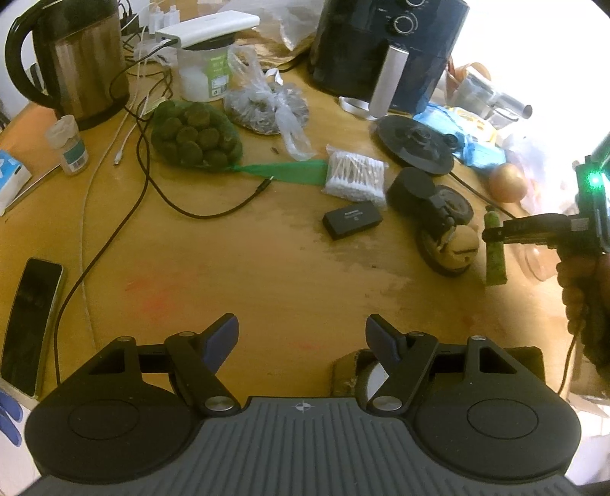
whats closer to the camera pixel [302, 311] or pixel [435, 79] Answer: Pixel [302, 311]
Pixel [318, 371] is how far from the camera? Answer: About 9.2 inches
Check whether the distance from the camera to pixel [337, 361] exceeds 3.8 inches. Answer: Yes
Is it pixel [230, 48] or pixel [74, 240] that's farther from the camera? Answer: Pixel [230, 48]
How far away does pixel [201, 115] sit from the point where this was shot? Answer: About 11.7 inches
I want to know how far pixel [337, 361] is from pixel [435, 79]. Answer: About 18.7 inches
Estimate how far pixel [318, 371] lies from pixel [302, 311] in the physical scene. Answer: About 2.2 inches
